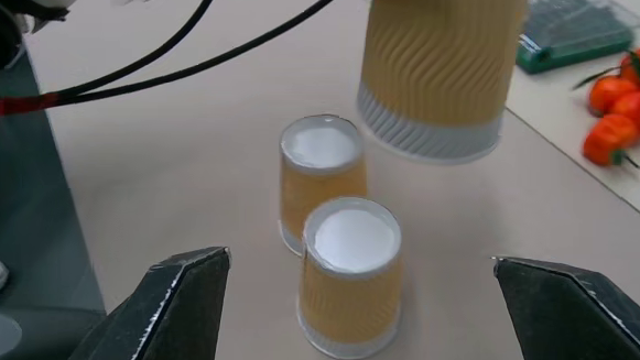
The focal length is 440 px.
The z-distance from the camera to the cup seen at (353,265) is 20 cm.
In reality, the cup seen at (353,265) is 5 cm wide.
